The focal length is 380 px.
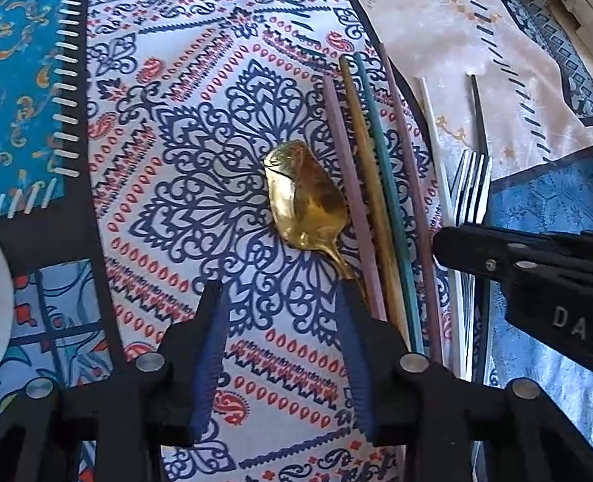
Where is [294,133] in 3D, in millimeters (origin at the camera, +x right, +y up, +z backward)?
(-1, 52, -178)

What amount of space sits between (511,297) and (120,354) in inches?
5.67

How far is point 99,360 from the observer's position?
0.137m

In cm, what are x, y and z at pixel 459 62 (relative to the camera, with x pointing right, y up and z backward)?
(10.8, 11.3, -21.2)

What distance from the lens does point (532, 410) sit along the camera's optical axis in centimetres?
6.3

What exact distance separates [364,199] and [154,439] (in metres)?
0.136

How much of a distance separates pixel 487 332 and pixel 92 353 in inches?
7.34

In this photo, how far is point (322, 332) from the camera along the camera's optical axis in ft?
0.525

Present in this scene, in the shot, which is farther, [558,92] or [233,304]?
[558,92]

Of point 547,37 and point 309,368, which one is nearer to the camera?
point 309,368

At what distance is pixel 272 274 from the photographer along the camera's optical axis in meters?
0.161

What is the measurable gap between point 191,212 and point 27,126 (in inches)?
3.94

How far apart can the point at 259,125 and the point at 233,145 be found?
17 millimetres

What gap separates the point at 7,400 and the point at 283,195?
0.158 metres

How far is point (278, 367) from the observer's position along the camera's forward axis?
153mm

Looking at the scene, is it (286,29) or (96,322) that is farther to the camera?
(286,29)

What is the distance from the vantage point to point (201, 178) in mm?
164

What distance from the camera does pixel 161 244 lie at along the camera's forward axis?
15.4 cm

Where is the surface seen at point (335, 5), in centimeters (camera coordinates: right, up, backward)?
(2.6, 14.6, -20.3)

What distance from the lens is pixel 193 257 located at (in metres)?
0.155

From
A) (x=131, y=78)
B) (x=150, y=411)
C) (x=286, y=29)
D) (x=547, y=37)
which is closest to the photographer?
(x=150, y=411)

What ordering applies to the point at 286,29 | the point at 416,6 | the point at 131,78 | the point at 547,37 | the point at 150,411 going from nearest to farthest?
1. the point at 150,411
2. the point at 131,78
3. the point at 286,29
4. the point at 416,6
5. the point at 547,37

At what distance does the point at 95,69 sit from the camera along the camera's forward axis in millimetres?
164
